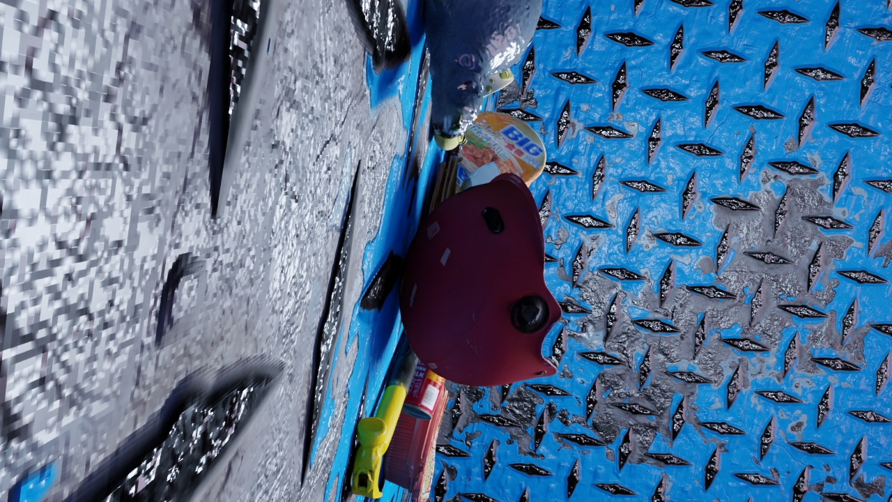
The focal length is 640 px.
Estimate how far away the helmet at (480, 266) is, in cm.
69.8
